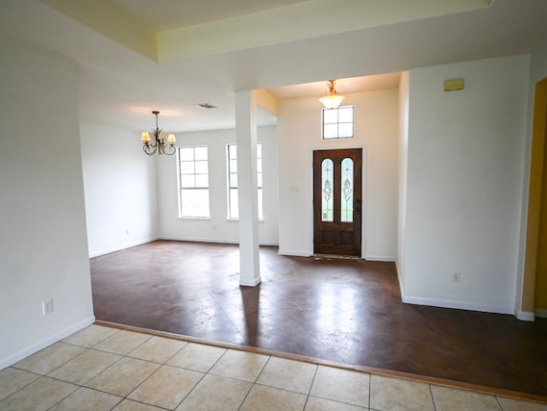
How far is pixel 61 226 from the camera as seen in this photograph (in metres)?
2.83

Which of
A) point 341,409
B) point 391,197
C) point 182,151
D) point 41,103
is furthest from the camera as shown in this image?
point 182,151

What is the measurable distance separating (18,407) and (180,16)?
3216mm

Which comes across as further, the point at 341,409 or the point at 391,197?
the point at 391,197

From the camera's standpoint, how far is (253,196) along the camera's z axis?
4.06 m

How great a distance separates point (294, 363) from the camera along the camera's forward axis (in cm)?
238

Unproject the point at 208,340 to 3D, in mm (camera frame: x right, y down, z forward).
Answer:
(-609, 1252, 2766)

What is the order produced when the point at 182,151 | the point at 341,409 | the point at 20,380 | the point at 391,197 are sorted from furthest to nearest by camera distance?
1. the point at 182,151
2. the point at 391,197
3. the point at 20,380
4. the point at 341,409

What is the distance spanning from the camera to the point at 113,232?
6489mm

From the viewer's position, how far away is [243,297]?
3.79m

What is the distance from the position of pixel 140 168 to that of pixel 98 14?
5291mm

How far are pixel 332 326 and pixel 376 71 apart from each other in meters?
2.79

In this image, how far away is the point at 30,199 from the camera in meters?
2.57

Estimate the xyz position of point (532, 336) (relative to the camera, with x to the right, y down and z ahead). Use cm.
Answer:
(237, 120, 273)

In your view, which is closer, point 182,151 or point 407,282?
point 407,282

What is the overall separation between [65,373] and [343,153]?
15.7ft

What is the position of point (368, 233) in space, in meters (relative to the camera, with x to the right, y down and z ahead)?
(1.71, 0.50, 5.36)

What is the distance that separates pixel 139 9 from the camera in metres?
2.49

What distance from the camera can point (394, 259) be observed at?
5.23m

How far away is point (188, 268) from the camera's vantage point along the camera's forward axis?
17.0ft

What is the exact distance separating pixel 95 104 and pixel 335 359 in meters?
4.81

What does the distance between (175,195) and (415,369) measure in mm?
6629

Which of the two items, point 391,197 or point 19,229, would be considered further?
point 391,197
